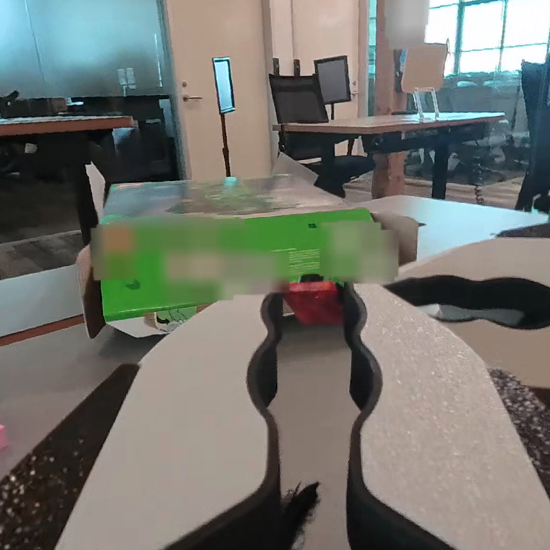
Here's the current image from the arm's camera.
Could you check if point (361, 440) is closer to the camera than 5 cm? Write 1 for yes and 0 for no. 0
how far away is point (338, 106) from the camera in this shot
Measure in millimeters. It's 5121 mm away.
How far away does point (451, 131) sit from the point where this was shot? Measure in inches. 111.3 in.
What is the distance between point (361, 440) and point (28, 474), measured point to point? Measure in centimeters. roughly 5.0 cm
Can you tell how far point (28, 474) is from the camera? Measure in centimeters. Around 7.4 cm.
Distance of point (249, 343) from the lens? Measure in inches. It's about 4.0 in away.
